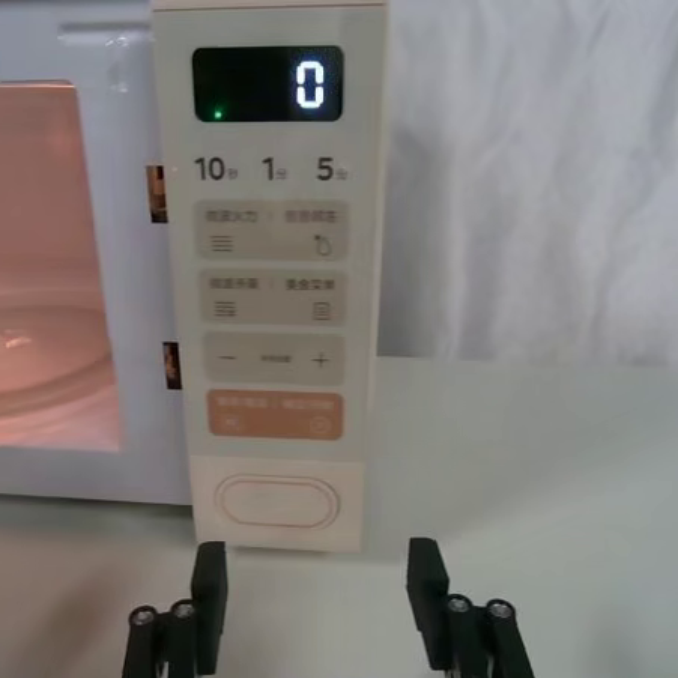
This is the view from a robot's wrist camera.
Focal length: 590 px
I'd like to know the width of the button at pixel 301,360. Probably around 2.1 centimetres.
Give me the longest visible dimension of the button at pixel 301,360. 5.7 centimetres or so.
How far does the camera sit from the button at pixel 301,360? Around 24.4 centimetres.
